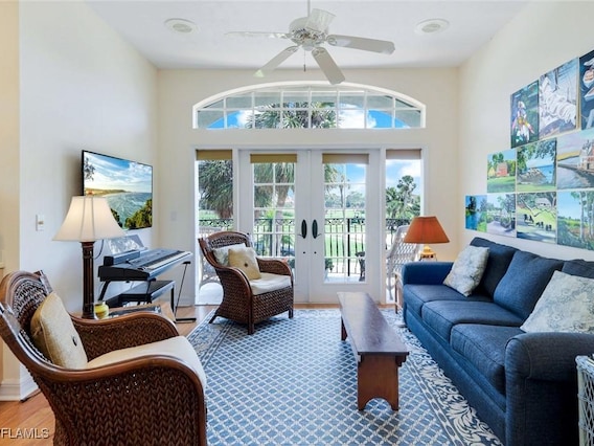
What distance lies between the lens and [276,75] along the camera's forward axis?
461 centimetres

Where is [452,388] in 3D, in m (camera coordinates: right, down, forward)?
(1.12, 1.20, 2.43)

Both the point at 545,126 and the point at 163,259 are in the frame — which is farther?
the point at 163,259

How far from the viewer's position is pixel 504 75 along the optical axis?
11.4 feet

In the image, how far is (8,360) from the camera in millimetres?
2487

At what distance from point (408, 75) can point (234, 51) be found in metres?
2.27

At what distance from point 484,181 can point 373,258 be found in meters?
1.71

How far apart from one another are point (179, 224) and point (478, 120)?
13.1 feet

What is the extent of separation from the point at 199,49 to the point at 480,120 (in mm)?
3378

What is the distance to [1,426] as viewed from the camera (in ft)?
7.12

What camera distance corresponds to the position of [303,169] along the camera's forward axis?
4.74 m

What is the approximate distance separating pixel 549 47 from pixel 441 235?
6.17ft

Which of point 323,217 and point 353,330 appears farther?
point 323,217

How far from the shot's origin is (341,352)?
3064mm

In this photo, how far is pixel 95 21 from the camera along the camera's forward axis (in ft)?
11.0

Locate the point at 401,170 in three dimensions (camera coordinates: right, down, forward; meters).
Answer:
(1.46, -0.74, 4.73)

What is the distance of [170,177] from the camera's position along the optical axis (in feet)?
15.5

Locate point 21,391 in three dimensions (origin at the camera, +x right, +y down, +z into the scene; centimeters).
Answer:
(-192, 117, 248)

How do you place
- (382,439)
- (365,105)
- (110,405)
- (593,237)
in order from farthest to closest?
(365,105) > (593,237) > (382,439) > (110,405)

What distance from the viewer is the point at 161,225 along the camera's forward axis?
4737mm

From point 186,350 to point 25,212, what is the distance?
5.39 feet

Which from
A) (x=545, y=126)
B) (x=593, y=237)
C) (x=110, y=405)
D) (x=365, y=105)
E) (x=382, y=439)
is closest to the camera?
(x=110, y=405)

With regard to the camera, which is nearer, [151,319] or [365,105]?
[151,319]
